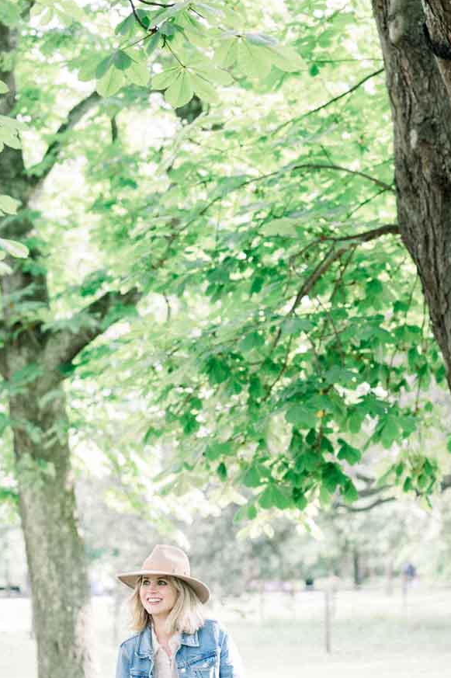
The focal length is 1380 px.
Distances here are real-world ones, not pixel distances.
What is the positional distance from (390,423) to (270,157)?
11.4ft

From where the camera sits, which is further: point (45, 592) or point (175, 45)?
point (45, 592)

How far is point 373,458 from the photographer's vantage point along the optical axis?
139 feet

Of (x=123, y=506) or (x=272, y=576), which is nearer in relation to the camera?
(x=123, y=506)

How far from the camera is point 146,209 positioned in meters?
13.1

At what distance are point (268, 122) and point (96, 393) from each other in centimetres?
565

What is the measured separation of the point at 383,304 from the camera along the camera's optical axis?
31.6 feet

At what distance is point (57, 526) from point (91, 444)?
158 centimetres

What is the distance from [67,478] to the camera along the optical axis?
53.5ft

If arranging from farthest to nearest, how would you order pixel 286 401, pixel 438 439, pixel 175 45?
pixel 438 439 → pixel 286 401 → pixel 175 45

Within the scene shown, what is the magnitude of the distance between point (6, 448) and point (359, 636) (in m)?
22.6

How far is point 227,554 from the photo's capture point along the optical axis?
41483mm

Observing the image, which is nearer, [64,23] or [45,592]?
[64,23]

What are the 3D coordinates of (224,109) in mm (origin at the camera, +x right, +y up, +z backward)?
(-12, 1943, -11944)

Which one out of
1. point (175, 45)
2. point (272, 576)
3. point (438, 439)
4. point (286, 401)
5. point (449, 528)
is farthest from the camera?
point (272, 576)

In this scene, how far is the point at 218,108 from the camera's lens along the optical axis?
12.0 m

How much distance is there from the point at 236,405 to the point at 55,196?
8773 millimetres

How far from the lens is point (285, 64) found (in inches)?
193

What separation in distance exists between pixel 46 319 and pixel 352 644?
2243 centimetres

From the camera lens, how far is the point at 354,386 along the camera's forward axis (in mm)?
8667

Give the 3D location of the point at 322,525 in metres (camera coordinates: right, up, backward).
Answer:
(2.85, -5.47, -40.40)

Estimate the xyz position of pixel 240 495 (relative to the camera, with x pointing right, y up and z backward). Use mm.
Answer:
(122, -1281, -11237)

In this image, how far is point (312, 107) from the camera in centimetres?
1212
